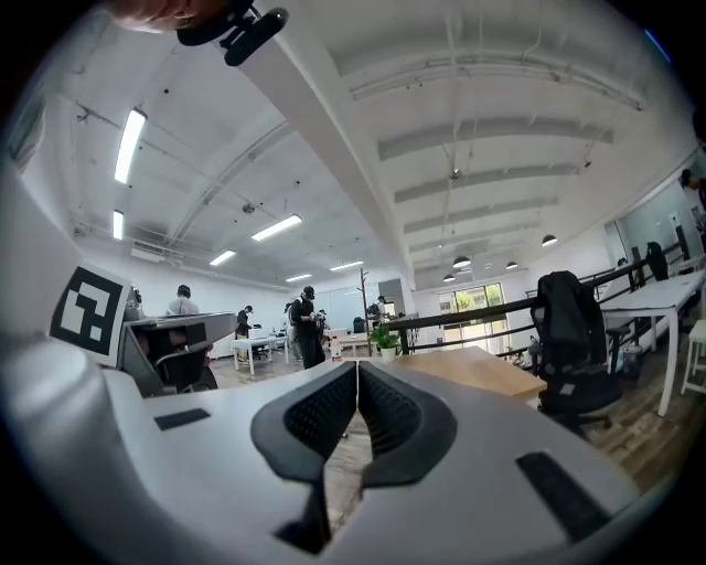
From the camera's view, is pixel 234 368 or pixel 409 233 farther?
pixel 409 233

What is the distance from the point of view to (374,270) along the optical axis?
6732 millimetres

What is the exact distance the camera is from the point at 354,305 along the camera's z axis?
656.7 cm

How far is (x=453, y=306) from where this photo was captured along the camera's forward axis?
20.490 feet

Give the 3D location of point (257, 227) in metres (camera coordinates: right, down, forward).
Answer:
(-2.748, -1.478, 4.166)

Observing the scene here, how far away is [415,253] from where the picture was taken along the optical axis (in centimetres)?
652.2

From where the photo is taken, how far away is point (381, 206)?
1.739 meters

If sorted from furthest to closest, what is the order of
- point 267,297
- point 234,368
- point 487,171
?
point 267,297, point 234,368, point 487,171

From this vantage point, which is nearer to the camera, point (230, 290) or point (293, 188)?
point (293, 188)

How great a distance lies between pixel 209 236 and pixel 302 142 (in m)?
4.076

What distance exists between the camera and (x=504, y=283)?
5.861m

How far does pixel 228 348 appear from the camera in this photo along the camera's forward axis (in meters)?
5.001

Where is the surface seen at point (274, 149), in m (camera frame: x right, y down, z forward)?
(-1.307, -2.098, 2.107)

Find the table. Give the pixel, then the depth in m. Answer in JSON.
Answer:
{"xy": [485, 372], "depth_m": 0.596}

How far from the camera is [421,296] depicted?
21.845 feet

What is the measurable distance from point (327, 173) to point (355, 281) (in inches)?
179.76

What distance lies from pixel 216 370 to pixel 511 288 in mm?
10876

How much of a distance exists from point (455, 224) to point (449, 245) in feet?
4.894
